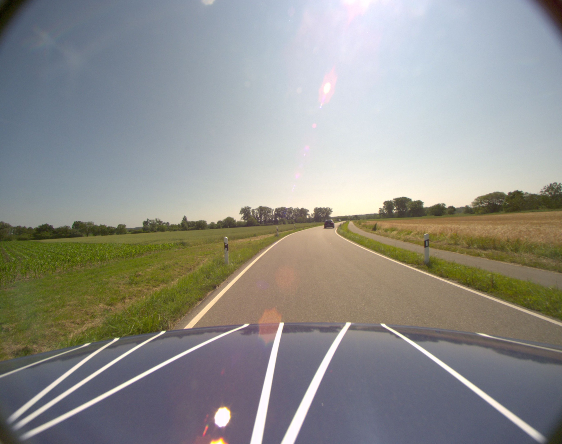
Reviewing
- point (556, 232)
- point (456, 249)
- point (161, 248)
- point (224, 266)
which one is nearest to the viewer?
point (224, 266)

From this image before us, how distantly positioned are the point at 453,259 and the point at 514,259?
1807 millimetres

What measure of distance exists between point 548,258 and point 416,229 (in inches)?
535

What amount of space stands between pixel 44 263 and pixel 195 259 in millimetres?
9969

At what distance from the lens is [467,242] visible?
33.9 feet

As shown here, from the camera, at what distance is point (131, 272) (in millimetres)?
10078

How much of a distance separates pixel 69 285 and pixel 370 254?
13150mm

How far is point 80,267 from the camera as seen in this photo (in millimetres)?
12859

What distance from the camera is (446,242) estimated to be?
11888 millimetres

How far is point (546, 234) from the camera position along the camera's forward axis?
1044 centimetres

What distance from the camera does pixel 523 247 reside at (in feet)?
27.0

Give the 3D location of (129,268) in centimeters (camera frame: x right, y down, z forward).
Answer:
(-861, 247, 1112)

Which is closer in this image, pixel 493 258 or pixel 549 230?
pixel 493 258

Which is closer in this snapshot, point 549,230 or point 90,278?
point 90,278

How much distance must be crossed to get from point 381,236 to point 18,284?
25132 millimetres

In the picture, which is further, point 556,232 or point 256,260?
point 556,232

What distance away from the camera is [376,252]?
34.0ft

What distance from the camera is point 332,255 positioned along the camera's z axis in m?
9.50

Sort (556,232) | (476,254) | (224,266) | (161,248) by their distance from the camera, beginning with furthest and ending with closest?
(161,248) > (556,232) > (476,254) > (224,266)

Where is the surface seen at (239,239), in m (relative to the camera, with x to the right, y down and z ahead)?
(-6.28, 2.17, 28.79)

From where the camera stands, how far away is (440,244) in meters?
12.1

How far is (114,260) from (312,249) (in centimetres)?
1552

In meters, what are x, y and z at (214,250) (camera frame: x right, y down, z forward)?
(-5.52, 2.18, 16.11)
